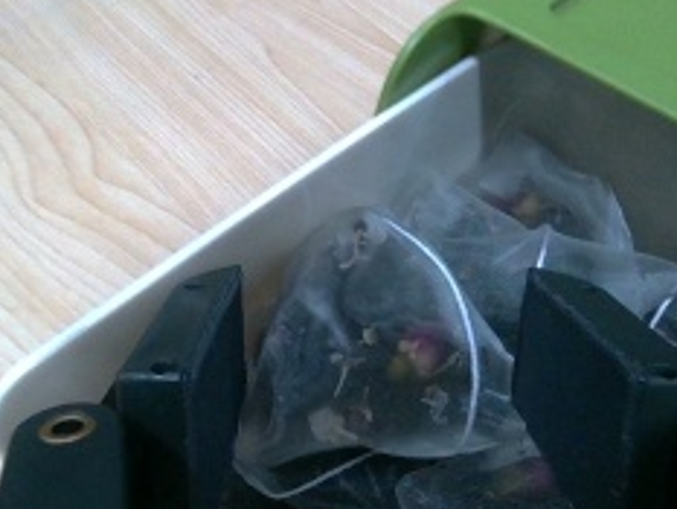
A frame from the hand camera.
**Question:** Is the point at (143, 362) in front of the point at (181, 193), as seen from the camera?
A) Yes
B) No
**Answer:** A)

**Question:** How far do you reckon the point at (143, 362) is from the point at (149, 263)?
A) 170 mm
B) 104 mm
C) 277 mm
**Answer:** A)

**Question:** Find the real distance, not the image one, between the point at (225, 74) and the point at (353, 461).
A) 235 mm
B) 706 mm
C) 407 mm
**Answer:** A)

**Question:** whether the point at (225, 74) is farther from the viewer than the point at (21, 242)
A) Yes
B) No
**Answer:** A)

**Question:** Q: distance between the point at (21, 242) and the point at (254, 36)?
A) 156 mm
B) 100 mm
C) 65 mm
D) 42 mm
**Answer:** A)

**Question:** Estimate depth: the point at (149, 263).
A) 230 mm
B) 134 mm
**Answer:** A)

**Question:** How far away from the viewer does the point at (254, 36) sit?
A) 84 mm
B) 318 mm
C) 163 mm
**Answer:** B)

